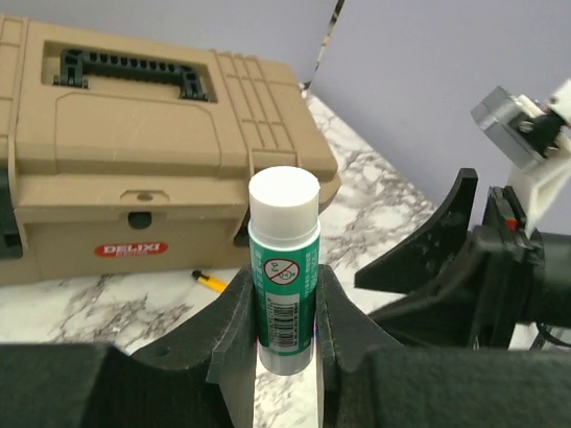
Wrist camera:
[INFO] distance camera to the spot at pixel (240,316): 0.100 metres
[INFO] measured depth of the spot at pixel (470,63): 0.738 metres
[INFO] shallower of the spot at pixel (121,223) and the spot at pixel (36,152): the spot at pixel (36,152)
